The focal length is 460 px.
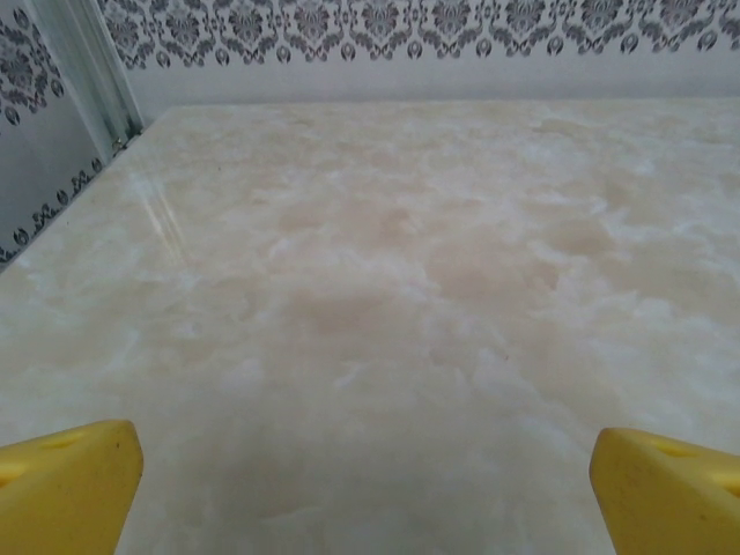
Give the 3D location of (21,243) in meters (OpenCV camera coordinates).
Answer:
(-0.286, -0.032, 0.378)

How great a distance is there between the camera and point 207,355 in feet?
0.735

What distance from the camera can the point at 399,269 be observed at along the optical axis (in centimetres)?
25.9

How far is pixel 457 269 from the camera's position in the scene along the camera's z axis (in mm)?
256

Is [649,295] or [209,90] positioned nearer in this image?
[649,295]

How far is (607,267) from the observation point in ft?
0.815

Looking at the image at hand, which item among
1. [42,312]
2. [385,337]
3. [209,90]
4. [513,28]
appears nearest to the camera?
[385,337]

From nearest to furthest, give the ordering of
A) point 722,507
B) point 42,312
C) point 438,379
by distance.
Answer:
point 722,507
point 438,379
point 42,312

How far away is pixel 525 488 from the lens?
16.7 cm

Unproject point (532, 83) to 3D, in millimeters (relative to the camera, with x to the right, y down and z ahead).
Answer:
(154, -179, 409)

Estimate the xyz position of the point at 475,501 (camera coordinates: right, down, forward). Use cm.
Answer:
(4.2, 8.0, 16.5)

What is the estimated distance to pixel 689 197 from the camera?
289 millimetres

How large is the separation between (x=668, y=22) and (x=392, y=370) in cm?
37.6

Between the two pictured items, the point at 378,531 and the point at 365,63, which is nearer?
the point at 378,531

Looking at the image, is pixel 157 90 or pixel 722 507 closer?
pixel 722 507

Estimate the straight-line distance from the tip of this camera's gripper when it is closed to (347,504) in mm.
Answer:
89

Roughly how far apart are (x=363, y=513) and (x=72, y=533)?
11.2 centimetres

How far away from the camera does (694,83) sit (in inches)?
15.43

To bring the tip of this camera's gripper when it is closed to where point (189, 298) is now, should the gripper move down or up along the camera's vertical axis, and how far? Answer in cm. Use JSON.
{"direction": "up", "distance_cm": 2.4}

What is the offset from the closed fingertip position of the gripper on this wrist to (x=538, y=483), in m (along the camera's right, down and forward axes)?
(0.065, 0.041, 0.075)

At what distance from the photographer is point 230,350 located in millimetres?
225

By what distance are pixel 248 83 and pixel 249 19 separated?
5.8cm

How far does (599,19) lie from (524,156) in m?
0.146

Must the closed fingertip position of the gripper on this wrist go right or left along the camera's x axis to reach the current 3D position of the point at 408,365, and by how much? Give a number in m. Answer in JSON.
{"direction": "right", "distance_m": 0.021}

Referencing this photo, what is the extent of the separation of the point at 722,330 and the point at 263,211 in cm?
26.8

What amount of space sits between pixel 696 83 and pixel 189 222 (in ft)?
1.436

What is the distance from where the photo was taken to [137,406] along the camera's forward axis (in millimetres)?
205
